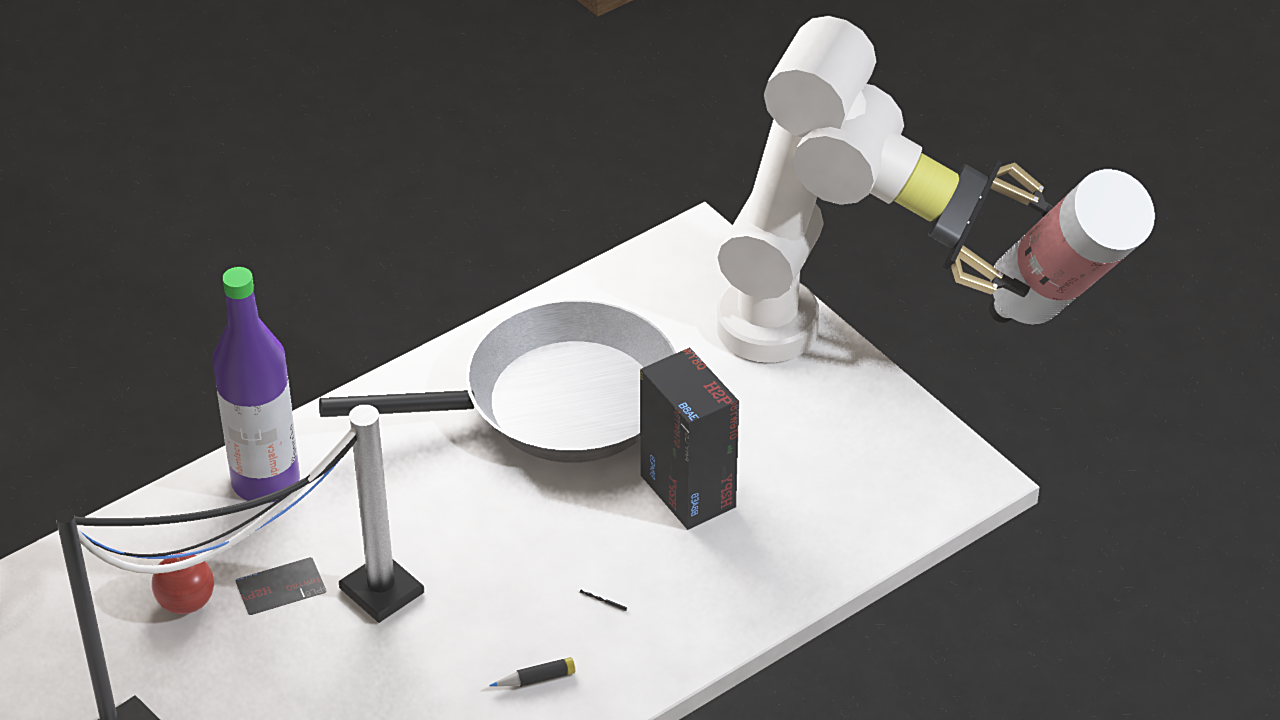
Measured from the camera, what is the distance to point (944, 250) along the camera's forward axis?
4.610 m

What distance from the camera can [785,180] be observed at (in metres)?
3.058

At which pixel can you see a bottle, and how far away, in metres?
(1074, 246), 2.902 metres

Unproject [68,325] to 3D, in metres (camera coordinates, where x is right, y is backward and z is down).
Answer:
(-0.909, -4.490, -0.055)

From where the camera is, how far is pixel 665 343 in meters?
3.196

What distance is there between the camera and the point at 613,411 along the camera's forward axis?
10.406ft

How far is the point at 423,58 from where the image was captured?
4.974 m

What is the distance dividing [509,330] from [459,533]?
28.7 cm

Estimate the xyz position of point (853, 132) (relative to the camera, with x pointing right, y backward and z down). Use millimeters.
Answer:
(224, -2958, -238)

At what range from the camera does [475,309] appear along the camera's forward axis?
4514mm

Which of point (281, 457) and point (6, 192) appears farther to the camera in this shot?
point (6, 192)

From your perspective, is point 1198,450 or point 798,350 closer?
point 798,350

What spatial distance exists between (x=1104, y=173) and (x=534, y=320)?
0.703 metres

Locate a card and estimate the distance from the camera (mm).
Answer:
(280, 586), 2992 mm

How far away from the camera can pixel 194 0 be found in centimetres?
509.6

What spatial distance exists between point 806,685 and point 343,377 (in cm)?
93.0

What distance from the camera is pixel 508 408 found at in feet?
10.419

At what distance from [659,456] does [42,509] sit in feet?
4.883
